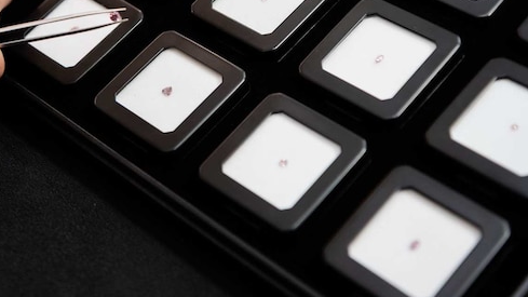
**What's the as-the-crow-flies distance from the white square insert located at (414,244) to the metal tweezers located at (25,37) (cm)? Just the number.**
19.7

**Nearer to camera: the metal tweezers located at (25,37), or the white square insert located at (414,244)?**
white square insert

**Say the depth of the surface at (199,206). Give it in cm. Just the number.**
51.7

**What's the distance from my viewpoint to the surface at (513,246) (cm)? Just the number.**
48.3

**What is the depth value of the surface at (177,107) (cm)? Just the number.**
54.4

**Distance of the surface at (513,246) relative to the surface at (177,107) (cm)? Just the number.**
14.4

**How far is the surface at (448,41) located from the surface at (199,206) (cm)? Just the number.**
12.1

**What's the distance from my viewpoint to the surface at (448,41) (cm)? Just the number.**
53.5

